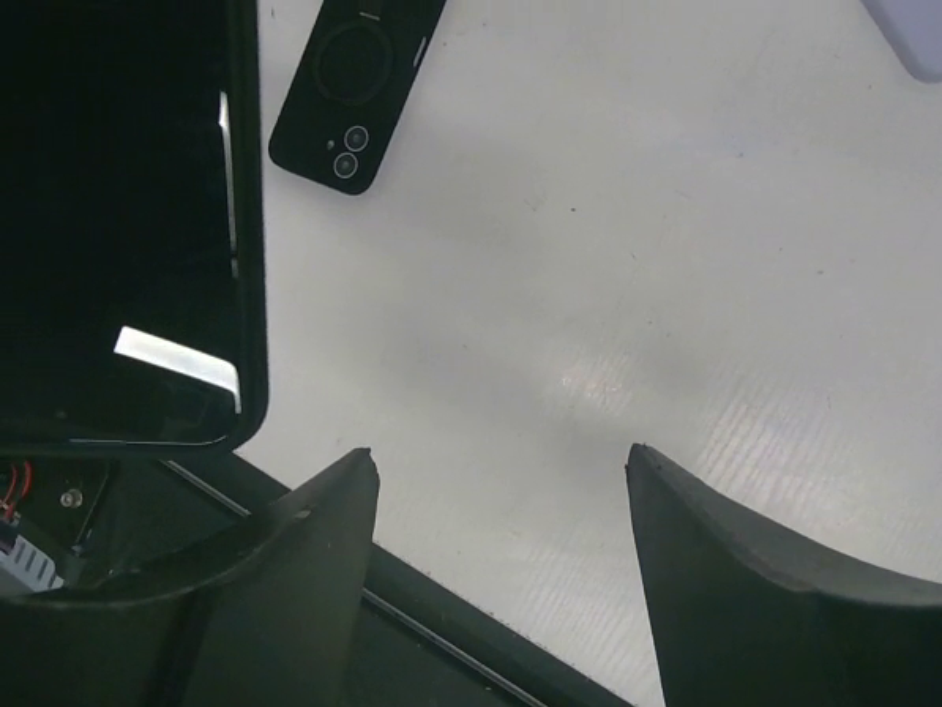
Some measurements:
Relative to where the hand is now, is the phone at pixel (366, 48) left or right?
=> left
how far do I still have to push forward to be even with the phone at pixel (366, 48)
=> 32.1 cm
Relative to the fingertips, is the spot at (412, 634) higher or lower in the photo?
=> lower
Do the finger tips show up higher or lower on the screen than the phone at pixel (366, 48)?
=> lower
